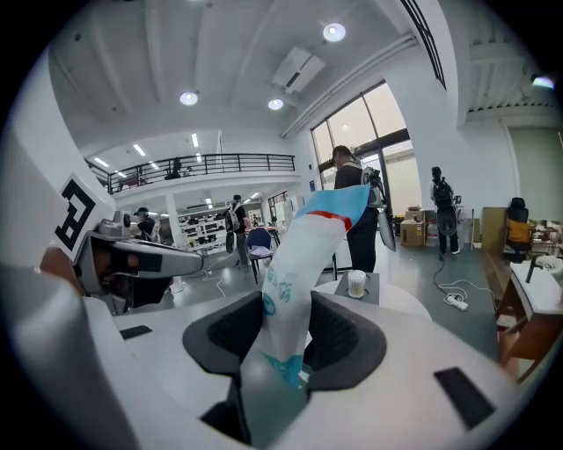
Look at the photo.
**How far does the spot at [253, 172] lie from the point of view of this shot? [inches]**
193.1

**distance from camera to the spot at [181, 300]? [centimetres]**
165.4

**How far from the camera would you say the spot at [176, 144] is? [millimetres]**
4827

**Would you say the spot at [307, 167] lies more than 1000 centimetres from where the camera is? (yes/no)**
no

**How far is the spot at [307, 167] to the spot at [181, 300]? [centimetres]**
587.6

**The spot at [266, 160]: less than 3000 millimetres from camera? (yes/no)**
no

